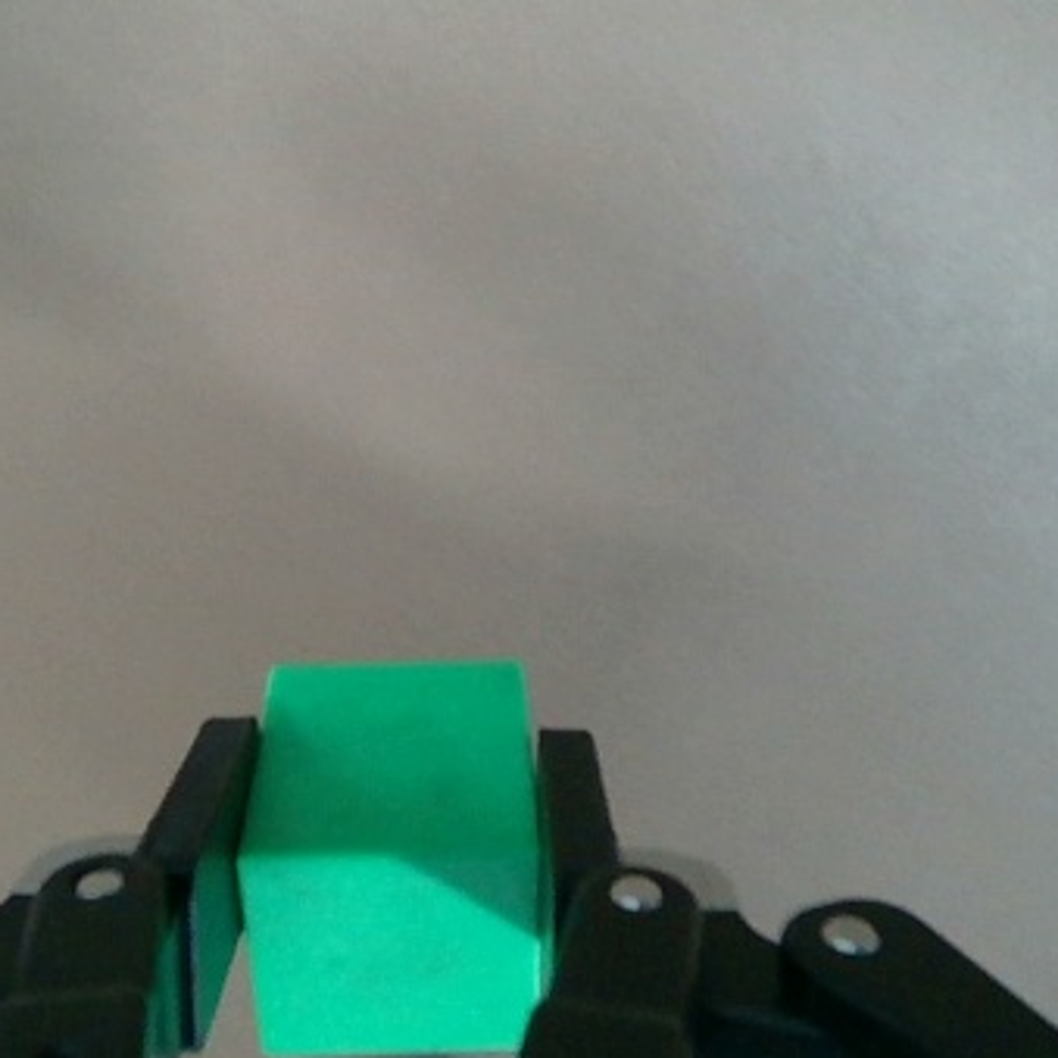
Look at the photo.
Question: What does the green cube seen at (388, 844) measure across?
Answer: 3.2 cm

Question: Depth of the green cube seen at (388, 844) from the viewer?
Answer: 13.1 cm

